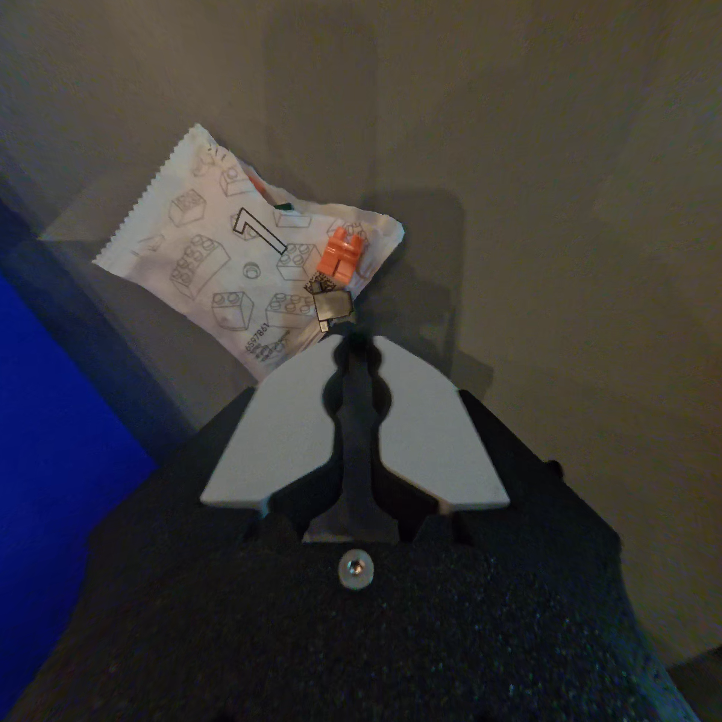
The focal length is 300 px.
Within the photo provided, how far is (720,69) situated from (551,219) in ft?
0.271

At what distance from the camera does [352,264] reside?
5.27 inches

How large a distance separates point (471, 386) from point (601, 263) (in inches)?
3.12

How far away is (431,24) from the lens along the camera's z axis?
0.420ft

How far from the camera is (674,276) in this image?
13.5cm

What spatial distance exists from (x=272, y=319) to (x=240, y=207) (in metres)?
0.048

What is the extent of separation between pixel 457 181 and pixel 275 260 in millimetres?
89

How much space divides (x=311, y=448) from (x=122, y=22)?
0.678 ft

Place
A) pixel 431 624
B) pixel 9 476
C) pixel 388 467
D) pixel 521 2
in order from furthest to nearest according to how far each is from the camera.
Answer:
pixel 521 2 → pixel 9 476 → pixel 388 467 → pixel 431 624

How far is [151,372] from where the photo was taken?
15.8 cm

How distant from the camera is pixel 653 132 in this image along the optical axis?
0.128 m

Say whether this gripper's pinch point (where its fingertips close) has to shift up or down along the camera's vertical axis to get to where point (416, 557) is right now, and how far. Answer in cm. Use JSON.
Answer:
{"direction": "down", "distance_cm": 4.2}

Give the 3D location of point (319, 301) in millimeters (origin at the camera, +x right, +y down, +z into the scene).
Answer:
(-18, -26, 131)

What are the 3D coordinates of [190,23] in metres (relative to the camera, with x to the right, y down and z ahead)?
(-0.076, -0.149, 0.134)

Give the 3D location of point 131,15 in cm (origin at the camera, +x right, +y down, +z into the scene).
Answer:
(-10.2, -15.4, 13.5)

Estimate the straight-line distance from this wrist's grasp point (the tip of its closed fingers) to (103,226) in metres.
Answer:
0.138

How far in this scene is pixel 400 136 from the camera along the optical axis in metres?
0.135

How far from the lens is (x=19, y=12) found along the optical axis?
0.138 m

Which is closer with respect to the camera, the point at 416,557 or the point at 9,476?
the point at 416,557

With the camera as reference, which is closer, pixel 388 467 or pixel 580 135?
pixel 388 467

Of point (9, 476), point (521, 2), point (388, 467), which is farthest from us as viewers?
point (521, 2)

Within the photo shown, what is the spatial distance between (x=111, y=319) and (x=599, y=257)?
0.237 m

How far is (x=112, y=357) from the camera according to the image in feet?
0.518

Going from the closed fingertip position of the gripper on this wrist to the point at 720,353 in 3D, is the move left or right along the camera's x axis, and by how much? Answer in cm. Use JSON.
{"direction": "right", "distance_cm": 16.5}

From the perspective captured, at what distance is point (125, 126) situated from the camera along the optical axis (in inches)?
5.58

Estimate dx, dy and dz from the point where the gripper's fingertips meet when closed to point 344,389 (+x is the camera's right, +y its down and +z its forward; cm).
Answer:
(-0.7, 2.4, 0.9)
